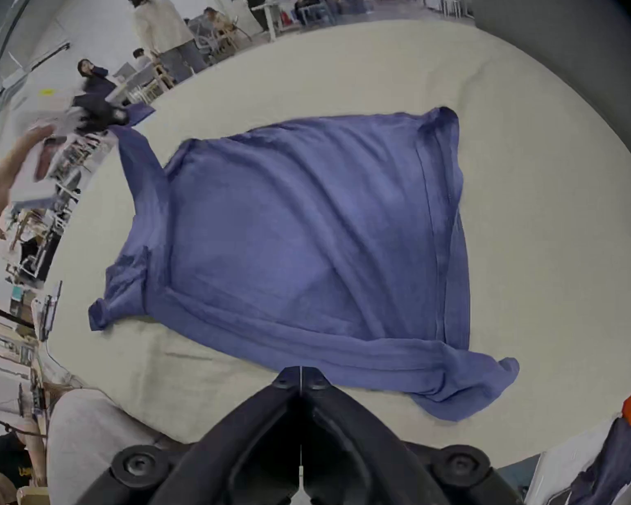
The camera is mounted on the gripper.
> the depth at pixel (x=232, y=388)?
I'd say 20.1 cm.
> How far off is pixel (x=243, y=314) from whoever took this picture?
23.2 cm from the camera.
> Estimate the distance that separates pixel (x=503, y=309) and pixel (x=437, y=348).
About 7.8 cm.
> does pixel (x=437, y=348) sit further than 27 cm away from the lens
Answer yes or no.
no
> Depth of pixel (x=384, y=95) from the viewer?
I'd estimate 35.2 cm.
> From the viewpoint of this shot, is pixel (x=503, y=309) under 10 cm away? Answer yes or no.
no
